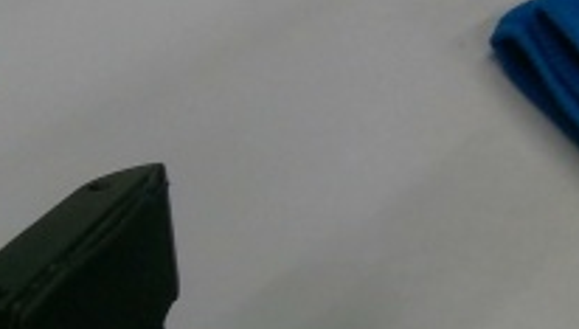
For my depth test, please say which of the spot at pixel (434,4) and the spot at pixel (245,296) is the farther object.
Farther: the spot at pixel (434,4)
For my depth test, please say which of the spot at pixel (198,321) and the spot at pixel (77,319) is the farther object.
Farther: the spot at pixel (198,321)
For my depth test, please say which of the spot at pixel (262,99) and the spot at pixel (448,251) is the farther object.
Farther: the spot at pixel (262,99)
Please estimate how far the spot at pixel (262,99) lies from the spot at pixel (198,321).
That's roughly 0.075 m.
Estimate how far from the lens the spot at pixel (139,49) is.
Estimated at 0.215 m.
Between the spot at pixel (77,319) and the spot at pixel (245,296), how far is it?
Estimated: 0.097 m.
